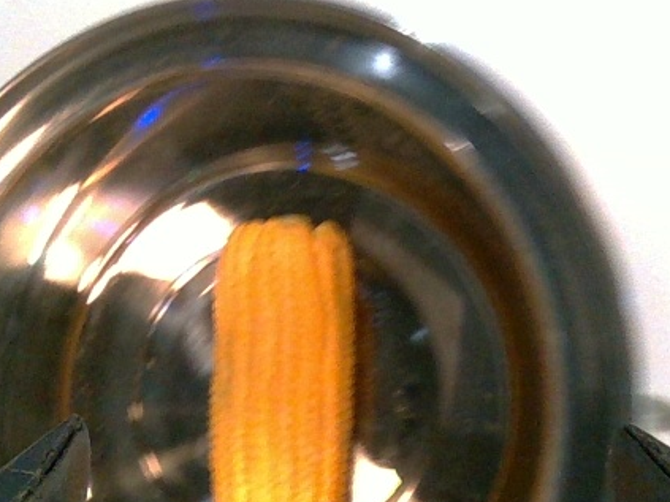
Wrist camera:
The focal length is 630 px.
Q: Suppose the image is cut down the middle and the two halves trade places. Would the part of the pot seen at 582,311 then sit in the left-hand half?
A: yes
Q: If each half of the frame held a separate inventory, which half's inventory, right or left, would be missing the pot seen at 582,311?
A: left
